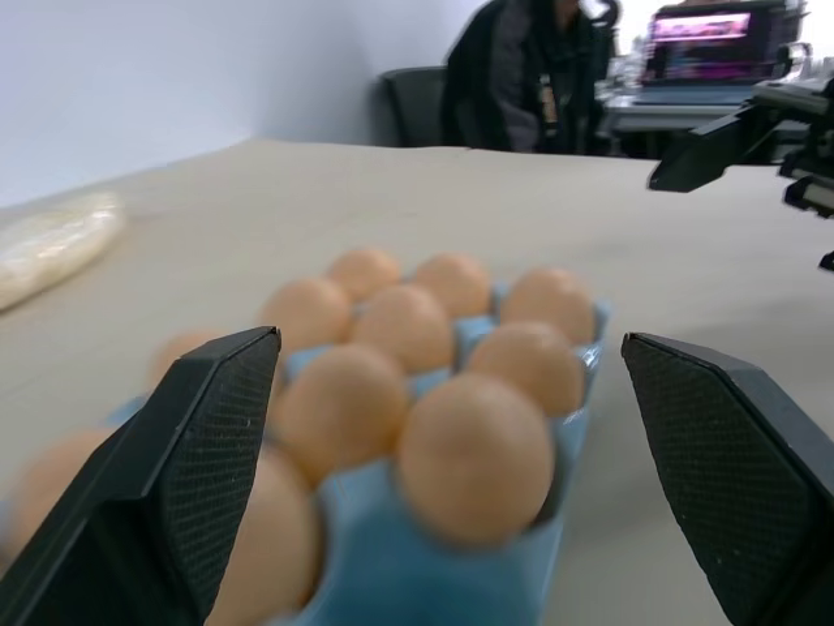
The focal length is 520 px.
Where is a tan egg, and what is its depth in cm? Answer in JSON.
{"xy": [476, 459], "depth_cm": 12.9}
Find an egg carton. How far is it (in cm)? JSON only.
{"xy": [400, 577], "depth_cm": 12.2}
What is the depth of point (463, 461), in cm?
12.9
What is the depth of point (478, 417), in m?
0.14
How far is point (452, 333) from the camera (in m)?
0.21
